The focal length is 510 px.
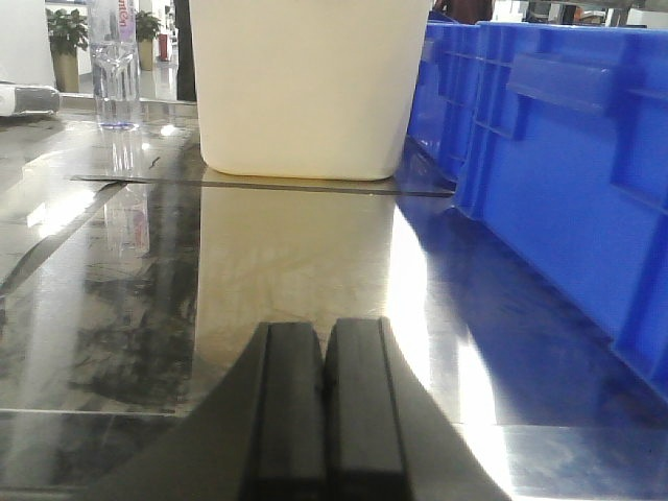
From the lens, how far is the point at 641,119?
26.2cm

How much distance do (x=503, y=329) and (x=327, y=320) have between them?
0.103 meters

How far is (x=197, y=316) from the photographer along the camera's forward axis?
292 millimetres

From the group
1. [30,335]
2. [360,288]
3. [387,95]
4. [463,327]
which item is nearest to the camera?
[30,335]

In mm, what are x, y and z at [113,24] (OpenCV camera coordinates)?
(-278, -267, 676)

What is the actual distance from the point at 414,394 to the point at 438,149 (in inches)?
21.51

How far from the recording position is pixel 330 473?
0.069m

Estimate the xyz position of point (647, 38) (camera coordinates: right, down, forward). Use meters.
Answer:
(0.156, -0.093, 0.252)

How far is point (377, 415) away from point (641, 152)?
0.810ft

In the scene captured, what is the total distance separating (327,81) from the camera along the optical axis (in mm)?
510

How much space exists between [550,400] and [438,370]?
5.2 centimetres

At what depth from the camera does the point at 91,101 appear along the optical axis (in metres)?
0.832

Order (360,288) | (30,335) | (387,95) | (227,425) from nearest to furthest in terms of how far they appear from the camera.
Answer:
(227,425)
(30,335)
(360,288)
(387,95)

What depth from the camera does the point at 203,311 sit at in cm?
29.8

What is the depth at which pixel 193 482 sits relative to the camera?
63 mm

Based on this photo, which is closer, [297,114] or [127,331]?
[127,331]

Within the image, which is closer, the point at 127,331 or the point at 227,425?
the point at 227,425

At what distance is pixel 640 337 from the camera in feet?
0.867

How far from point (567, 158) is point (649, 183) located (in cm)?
7.2

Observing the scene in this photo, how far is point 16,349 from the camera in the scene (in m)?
0.252

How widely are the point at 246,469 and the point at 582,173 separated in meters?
0.300

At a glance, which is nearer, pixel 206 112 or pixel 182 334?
pixel 182 334

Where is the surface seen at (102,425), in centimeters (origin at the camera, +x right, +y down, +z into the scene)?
(-9.0, 8.0, 21.0)
